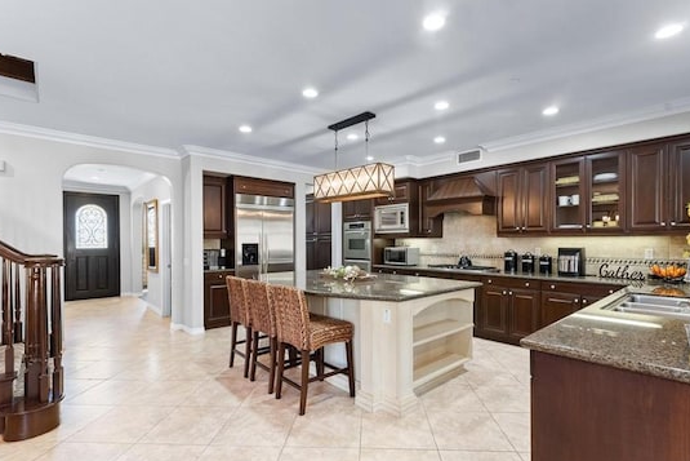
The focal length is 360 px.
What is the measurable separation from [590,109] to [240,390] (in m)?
4.40

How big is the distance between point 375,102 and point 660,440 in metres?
3.16

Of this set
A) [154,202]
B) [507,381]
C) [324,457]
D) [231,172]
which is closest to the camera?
[324,457]

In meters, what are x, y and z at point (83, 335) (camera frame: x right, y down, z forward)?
(-3.71, 1.49, 5.18)

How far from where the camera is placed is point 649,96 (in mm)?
3356

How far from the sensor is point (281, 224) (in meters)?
6.13

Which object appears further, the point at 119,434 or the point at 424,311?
the point at 424,311

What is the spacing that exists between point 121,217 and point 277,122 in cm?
644

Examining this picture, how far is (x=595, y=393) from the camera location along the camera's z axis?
1.28 meters

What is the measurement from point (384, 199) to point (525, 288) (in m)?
2.77

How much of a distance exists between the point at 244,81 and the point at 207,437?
276cm

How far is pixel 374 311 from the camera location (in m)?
2.87

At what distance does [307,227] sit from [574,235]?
5.02m

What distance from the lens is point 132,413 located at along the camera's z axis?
2.77 meters

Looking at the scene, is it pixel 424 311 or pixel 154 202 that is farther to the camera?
pixel 154 202

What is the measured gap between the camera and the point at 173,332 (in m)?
5.32

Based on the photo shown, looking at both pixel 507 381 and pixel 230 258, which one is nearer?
pixel 507 381

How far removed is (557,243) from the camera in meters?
4.66

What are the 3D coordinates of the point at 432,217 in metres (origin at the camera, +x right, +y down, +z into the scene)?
(1.43, -0.20, 5.83)

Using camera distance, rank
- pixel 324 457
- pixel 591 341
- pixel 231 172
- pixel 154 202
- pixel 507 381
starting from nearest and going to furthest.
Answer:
pixel 591 341 < pixel 324 457 < pixel 507 381 < pixel 231 172 < pixel 154 202

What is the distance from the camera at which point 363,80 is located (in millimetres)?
3074

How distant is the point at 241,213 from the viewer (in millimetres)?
5675

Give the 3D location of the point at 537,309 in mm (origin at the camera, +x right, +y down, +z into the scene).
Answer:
(2281, 937, 4184)
